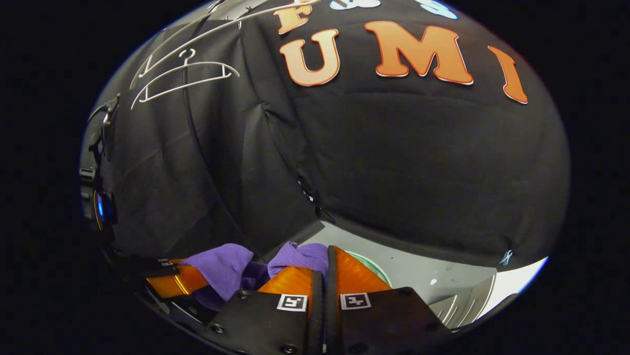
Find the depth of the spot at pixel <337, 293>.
0.072 m
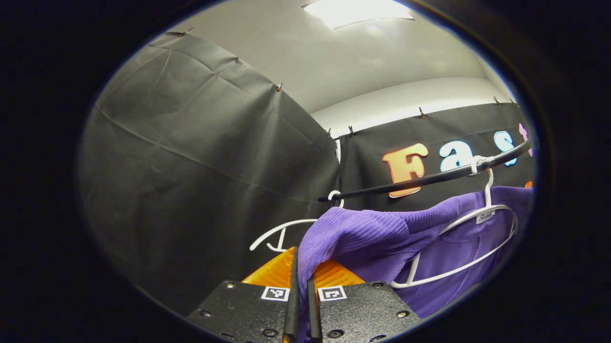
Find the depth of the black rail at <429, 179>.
0.199 m
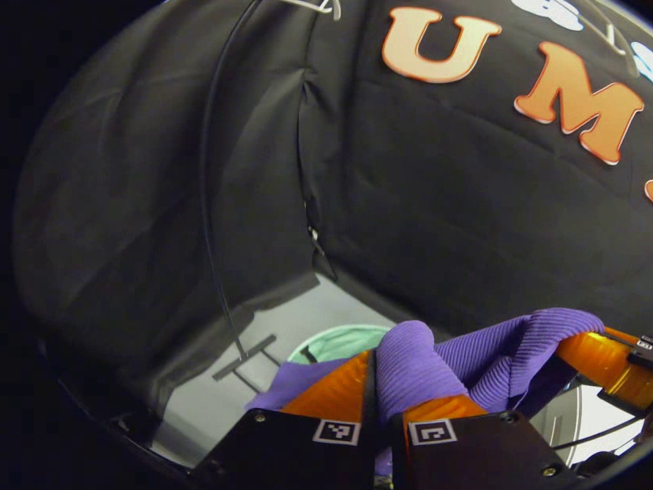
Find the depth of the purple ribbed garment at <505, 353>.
0.127 m
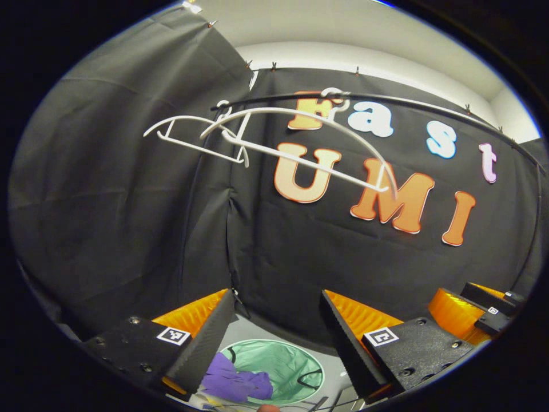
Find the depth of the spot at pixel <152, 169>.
0.576 m
